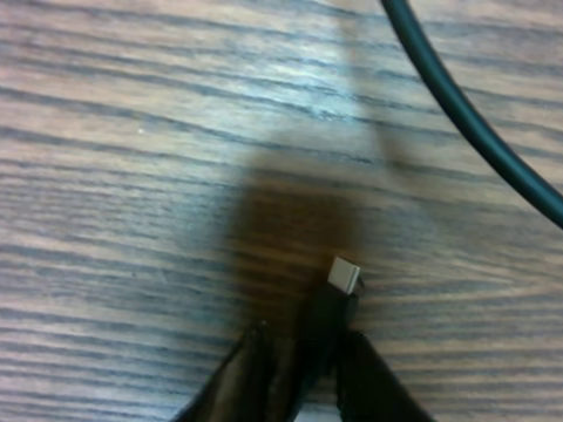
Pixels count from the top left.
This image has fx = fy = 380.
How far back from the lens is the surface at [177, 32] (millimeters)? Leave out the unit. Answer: 96
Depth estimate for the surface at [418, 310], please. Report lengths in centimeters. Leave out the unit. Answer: 9.8
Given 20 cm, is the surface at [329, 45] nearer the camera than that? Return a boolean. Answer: True
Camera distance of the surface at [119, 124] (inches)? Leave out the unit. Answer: 3.9
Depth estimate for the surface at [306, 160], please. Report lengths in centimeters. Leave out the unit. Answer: 9.7
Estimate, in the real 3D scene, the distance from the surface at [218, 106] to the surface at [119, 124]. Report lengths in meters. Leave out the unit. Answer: 0.025
